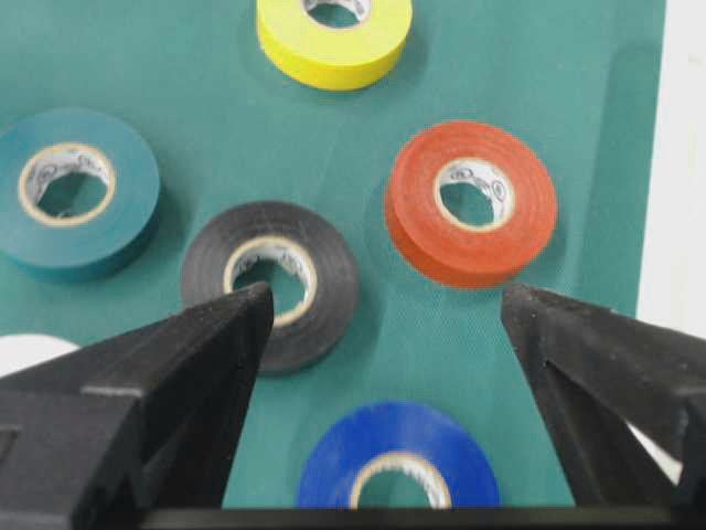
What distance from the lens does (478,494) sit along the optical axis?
0.26 m

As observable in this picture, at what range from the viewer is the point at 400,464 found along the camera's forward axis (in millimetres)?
270

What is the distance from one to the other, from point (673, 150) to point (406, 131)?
4.63 inches

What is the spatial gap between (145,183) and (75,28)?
102 millimetres

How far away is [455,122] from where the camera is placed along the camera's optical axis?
32.4cm

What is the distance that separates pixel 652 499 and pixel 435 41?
11.63 inches

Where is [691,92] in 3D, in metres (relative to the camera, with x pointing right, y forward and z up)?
(0.179, 0.373, 0.096)

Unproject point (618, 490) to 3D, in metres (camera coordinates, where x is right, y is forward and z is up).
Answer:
(0.043, 0.114, -0.034)

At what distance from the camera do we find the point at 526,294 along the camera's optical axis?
0.14m

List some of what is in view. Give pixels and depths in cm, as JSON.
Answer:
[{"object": "teal roll", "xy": [76, 191], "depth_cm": 30.6}]

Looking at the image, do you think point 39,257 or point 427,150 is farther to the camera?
point 427,150

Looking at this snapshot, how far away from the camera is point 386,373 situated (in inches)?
11.58

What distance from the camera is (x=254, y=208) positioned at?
0.963ft

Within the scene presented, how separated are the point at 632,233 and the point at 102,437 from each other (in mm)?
304

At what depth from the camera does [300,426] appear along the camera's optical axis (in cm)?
28.1

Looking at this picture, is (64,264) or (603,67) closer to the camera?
(64,264)

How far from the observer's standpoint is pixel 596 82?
36.8 centimetres
